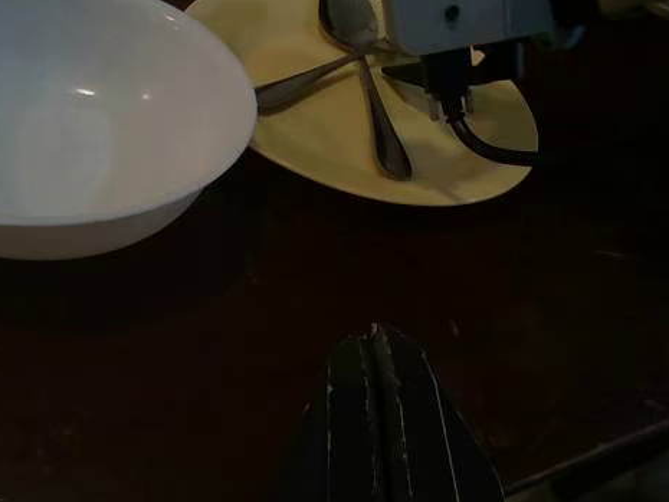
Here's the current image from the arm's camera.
The spot at pixel [560, 440] and the spot at pixel [425, 138]: which of them is farther from the lens?
the spot at pixel [425, 138]
What distance is the spot at pixel [665, 292] from the camera at? A rough figure will do.
300 mm
does the spot at pixel [649, 425] sit closer to the lens than the spot at pixel [579, 243] does
yep
Where along the depth axis is the spot at pixel [544, 376], counting from the camera? A rough figure will do.
242 mm
Estimate the camera's range to the spot at pixel [138, 400]. A rough figure will do.
186 mm
Distance of the spot at pixel [425, 138] relative to the spot at pixel [544, 376]? A rough figure will do.
143 mm
